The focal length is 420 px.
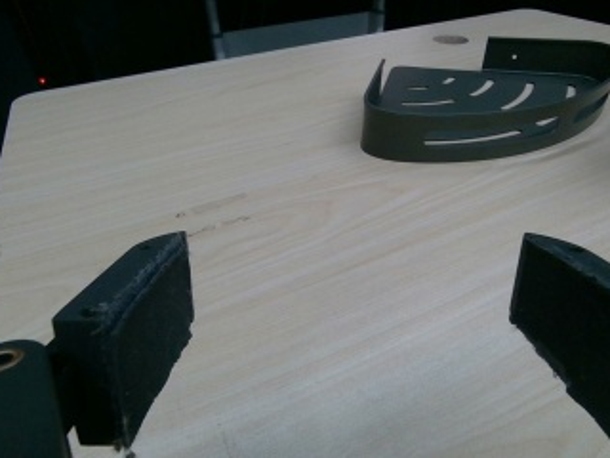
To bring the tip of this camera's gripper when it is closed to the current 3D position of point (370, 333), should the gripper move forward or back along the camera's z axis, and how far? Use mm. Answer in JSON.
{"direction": "forward", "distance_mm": 93}

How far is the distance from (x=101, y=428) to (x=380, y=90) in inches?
15.56

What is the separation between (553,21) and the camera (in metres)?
0.608

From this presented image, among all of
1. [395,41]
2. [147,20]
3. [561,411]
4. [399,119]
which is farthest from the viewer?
[147,20]

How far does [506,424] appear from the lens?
0.167m

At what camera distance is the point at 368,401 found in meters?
0.179

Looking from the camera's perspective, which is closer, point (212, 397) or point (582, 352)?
point (582, 352)

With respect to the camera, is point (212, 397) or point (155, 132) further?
point (155, 132)

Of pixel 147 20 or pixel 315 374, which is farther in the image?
pixel 147 20

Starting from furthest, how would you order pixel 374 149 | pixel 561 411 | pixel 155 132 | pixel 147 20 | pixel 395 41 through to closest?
pixel 147 20 → pixel 395 41 → pixel 155 132 → pixel 374 149 → pixel 561 411

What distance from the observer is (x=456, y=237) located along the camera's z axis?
25.6cm

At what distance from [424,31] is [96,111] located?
452mm

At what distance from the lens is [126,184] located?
0.322 metres

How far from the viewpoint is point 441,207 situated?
28.0cm

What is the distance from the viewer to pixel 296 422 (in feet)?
0.570

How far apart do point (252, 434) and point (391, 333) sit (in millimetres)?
80

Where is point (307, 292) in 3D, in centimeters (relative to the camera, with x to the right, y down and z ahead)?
(0.2, 3.5, 22.8)

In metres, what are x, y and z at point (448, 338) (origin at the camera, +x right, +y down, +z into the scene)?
(0.071, 0.054, 0.200)

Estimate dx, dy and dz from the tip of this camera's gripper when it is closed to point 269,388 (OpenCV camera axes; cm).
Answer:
(-2.9, 6.4, 7.3)

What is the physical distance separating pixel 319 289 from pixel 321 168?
4.88 inches

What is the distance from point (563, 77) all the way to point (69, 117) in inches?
20.50

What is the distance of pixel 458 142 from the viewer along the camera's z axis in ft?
1.042

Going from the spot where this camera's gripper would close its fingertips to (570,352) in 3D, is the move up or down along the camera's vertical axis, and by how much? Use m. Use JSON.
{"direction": "down", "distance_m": 0.017}

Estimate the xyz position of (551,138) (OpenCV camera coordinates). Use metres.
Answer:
(0.202, -0.074, 0.331)

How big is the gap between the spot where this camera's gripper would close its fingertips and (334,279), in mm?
123

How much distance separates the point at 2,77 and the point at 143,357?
142.6cm

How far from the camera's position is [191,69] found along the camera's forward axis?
20.09 inches
